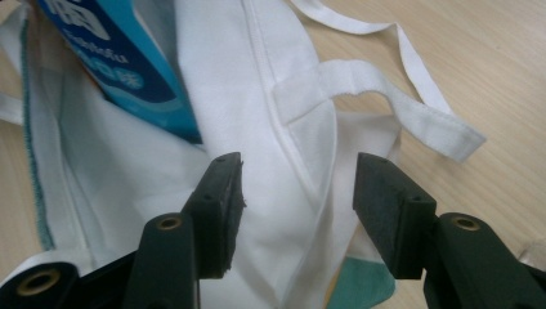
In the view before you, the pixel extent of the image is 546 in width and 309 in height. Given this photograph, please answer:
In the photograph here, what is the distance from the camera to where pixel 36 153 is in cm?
18.0

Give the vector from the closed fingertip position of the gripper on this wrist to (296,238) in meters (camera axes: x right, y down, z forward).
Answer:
(0.006, 0.043, 0.053)

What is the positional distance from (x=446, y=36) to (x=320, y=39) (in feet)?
0.442

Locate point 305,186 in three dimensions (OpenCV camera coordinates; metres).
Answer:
(0.020, 0.019, 0.165)

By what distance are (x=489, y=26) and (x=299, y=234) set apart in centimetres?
31.7

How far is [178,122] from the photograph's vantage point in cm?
17.7

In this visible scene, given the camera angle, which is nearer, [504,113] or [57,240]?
[57,240]

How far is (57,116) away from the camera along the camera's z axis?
19.5 cm

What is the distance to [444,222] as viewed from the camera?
6.6cm

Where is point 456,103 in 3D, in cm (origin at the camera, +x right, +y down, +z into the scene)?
(16.8, -4.6, 25.3)

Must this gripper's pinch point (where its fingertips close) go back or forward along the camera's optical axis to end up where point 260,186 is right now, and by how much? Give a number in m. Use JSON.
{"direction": "forward", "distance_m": 0.052}

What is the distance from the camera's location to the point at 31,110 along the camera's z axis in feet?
0.591

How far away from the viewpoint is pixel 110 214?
0.616 feet

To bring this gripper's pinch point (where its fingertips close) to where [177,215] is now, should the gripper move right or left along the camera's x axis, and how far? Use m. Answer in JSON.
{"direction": "left", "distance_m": 0.032}

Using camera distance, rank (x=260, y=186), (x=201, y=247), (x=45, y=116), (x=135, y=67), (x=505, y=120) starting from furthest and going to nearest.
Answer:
(x=505, y=120) > (x=45, y=116) > (x=260, y=186) > (x=135, y=67) > (x=201, y=247)

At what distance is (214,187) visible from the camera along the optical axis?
0.255 feet

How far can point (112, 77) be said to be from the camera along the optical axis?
0.157 m

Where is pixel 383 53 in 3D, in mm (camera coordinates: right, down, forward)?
(111, -101, 280)

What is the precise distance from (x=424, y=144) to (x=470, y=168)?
0.039 metres

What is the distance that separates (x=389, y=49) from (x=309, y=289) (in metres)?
0.240

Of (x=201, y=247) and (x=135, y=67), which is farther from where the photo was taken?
(x=135, y=67)

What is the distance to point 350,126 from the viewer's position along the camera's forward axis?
0.717 feet

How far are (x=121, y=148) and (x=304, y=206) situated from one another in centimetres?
12.4

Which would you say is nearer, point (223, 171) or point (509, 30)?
point (223, 171)

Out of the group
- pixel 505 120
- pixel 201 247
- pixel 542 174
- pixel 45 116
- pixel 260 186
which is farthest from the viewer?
pixel 505 120

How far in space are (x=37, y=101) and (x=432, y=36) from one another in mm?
354

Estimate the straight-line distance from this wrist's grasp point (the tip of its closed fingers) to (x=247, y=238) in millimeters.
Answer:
69
